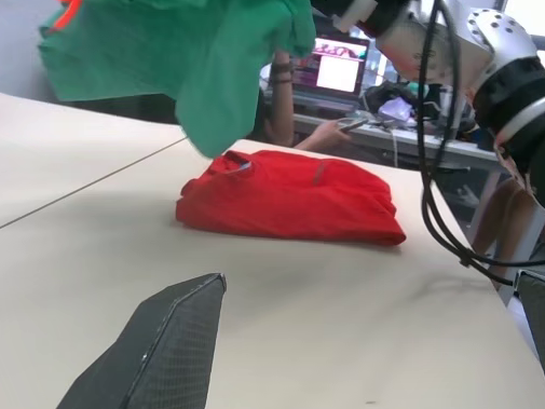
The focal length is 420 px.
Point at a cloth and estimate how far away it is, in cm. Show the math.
Position in the image: (276, 194)
Endpoints: (184, 188), (392, 202)
Apparent size = √((392 - 184)² + (202 - 188)²) = 208 px
Actual size ≈ 22.5 cm
Distance from the camera = focal length · actual size / apparent size = 420 · 22.5 / 208 = 45.4 cm
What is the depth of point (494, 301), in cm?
34.2
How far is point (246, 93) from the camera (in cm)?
31.6
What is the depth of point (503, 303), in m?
0.341
